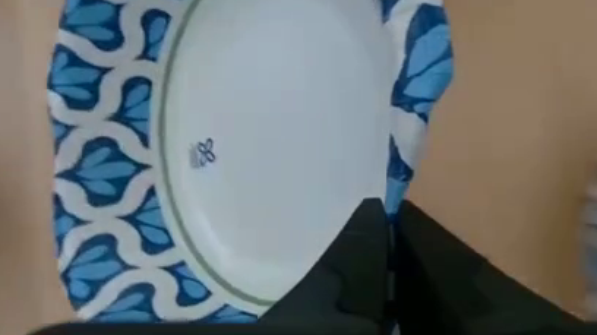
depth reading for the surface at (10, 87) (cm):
31
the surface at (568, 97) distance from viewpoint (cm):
23
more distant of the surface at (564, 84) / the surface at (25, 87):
surface at (25, 87)
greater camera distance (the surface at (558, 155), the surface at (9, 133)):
surface at (9, 133)
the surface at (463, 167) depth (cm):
24
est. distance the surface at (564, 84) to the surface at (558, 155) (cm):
4
